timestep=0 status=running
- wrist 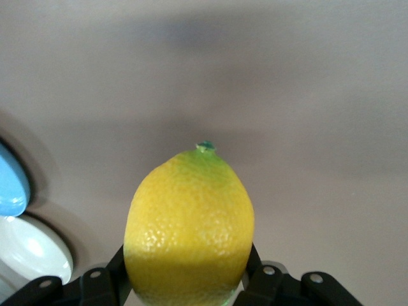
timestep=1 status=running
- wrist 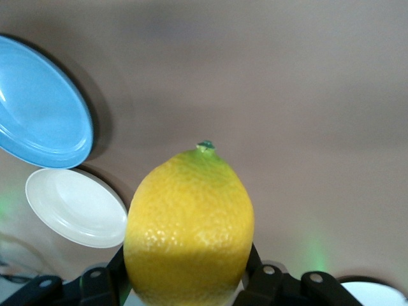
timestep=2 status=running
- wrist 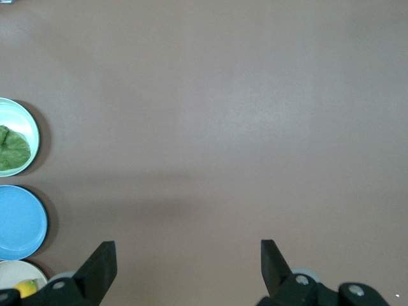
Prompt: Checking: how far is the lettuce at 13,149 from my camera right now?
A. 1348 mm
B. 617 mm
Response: B

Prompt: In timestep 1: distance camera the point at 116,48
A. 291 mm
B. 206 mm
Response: A

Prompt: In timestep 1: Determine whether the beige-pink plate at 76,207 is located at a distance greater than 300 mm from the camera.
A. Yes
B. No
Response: A

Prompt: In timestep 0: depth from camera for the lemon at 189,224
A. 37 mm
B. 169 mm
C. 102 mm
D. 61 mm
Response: C

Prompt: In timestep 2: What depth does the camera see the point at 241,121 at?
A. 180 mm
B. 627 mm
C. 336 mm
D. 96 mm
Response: B

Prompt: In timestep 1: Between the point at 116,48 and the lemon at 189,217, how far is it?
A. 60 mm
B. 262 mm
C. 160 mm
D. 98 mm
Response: B

